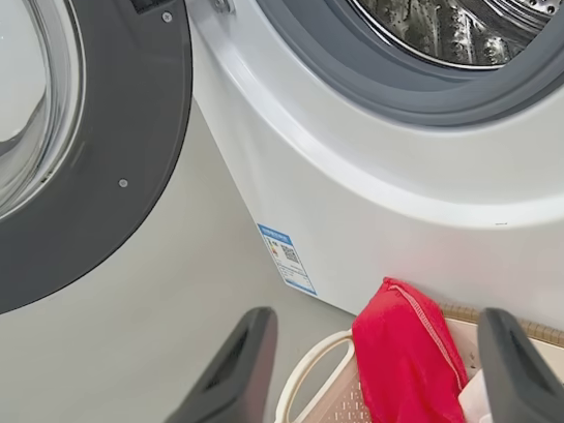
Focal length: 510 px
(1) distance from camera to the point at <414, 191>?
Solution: The point at <414, 191> sits about 46.2 centimetres away.
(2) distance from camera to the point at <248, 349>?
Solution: The point at <248, 349> sits about 9.3 centimetres away.
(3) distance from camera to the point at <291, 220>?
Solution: The point at <291, 220> sits about 63.6 centimetres away.
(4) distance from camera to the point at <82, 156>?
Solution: The point at <82, 156> sits about 49.7 centimetres away.
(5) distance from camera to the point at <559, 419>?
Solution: The point at <559, 419> sits about 6.9 centimetres away.
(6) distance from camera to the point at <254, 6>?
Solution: The point at <254, 6> sits about 48.8 centimetres away.
